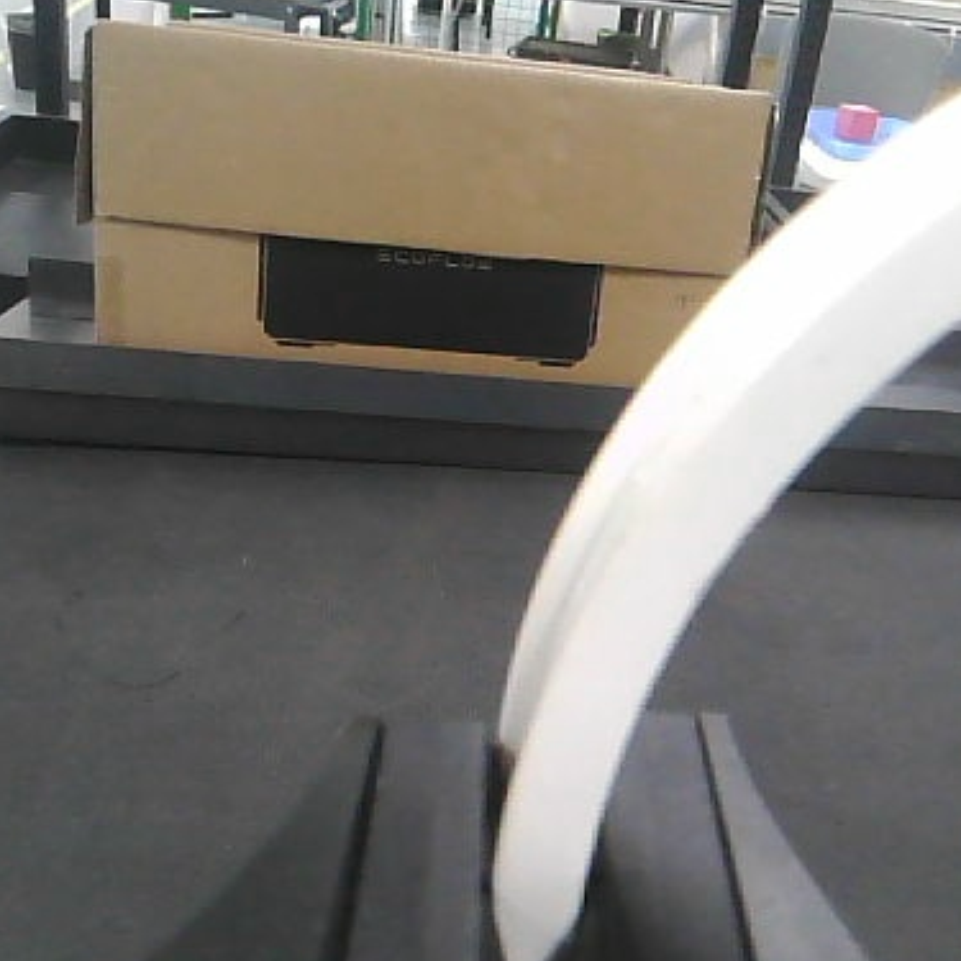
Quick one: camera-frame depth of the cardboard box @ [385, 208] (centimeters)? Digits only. 87.1
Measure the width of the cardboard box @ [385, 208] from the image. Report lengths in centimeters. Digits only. 21.6
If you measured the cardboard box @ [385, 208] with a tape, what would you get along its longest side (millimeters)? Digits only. 450
